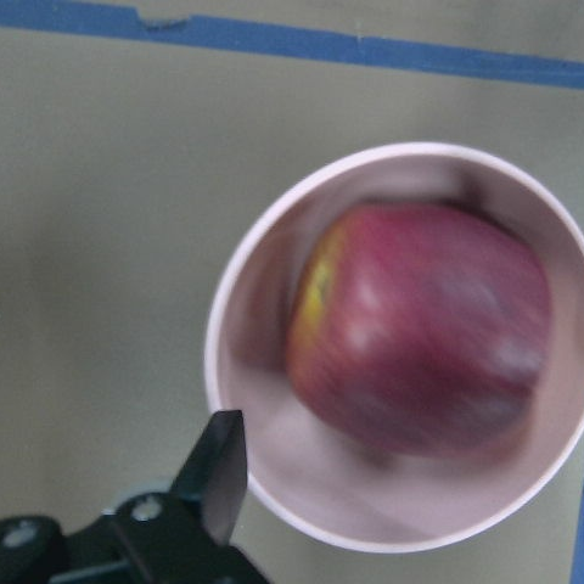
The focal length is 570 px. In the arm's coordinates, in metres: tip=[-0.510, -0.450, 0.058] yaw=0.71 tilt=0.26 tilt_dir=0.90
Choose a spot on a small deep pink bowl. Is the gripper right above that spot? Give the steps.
Small deep pink bowl: pixel (352, 498)
Where the gripper would land: (414, 427)
Gap right in the image ≈ -0.015 m
Gap up in the image ≈ -0.029 m
Image right, in the arm's axes = (cos(yaw), sin(yaw)) = (cos(0.71), sin(0.71)) = (0.758, 0.652)
Image up, in the arm's axes = (-sin(yaw), cos(yaw)) = (-0.652, 0.758)
Move = gap right * image right + gap up * image up = -0.015 * (0.758, 0.652) + (-0.029) * (-0.652, 0.758) = (0.008, -0.032) m
Target = tip + move = (-0.510, -0.450) + (0.008, -0.032) = (-0.502, -0.482) m
Length of the move = sqrt(0.008^2 + (-0.032)^2) = 0.033 m
Lined up (within 0.02 m)? 0.033 >= 0.02, so no
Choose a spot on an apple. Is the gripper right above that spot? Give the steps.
Apple: pixel (416, 343)
Where the gripper would land: (414, 427)
Gap right in the image ≈ -0.001 m
Gap up in the image ≈ 0.026 m
Image right, in the arm's axes = (cos(yaw), sin(yaw)) = (cos(0.71), sin(0.71)) = (0.758, 0.652)
Image up, in the arm's axes = (-sin(yaw), cos(yaw)) = (-0.652, 0.758)
Move = gap right * image right + gap up * image up = -0.001 * (0.758, 0.652) + 0.026 * (-0.652, 0.758) = (-0.018, 0.019) m
Target = tip + move = (-0.510, -0.450) + (-0.018, 0.019) = (-0.528, -0.431) m
Length of the move = sqrt((-0.018)^2 + 0.019^2) = 0.026 m
Lined up (within 0.02 m)? 0.026 >= 0.02, so no
